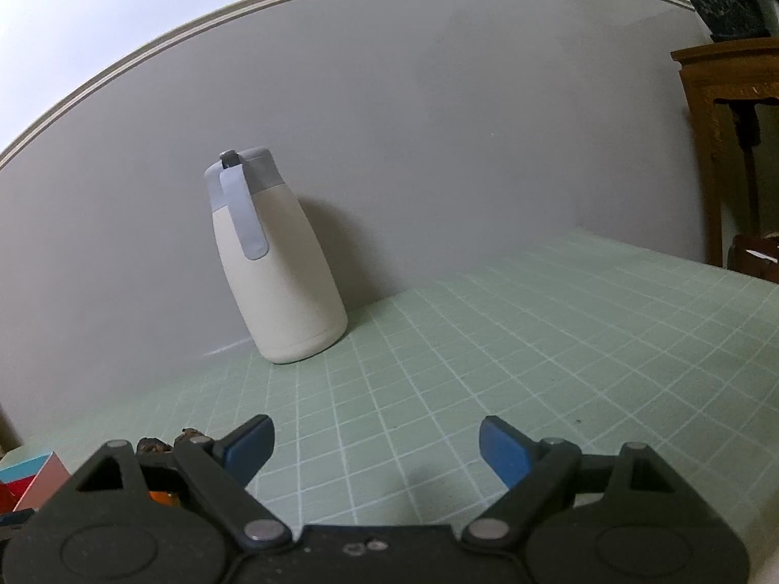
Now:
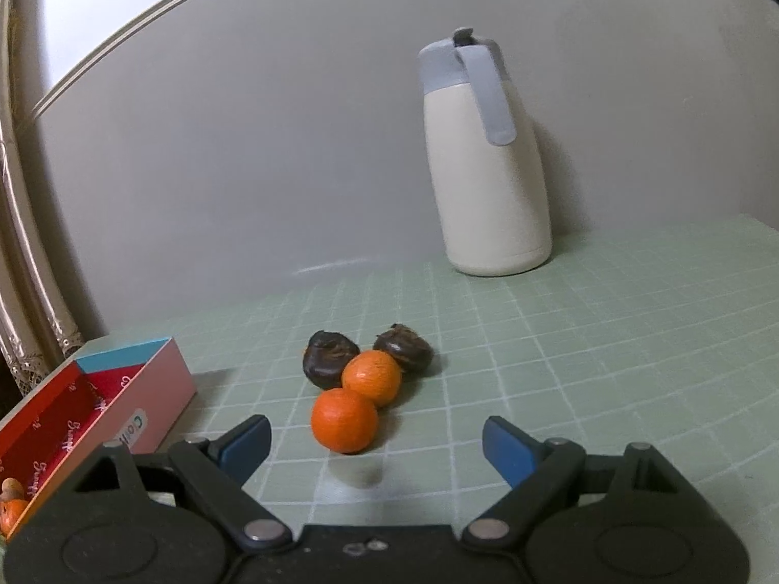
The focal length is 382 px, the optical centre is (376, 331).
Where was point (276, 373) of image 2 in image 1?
hidden
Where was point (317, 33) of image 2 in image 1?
[137, 159]
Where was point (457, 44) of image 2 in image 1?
[225, 165]
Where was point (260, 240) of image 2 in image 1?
[122, 351]
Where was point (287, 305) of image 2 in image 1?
[145, 408]
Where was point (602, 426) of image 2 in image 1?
[316, 497]
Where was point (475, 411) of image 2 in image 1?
hidden
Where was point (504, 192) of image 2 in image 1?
[282, 290]
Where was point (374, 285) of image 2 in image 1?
[207, 382]
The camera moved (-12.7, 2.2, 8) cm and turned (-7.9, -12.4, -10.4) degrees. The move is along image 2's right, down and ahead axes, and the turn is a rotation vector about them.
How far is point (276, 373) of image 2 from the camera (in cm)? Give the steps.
Match in image 1: hidden, so can't triangulate
Depth by eye ≈ 32.6 cm
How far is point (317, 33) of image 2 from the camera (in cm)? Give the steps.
Match in image 1: (137, 159)
Lens distortion: too large to triangulate
Depth by eye ≈ 40.0 cm
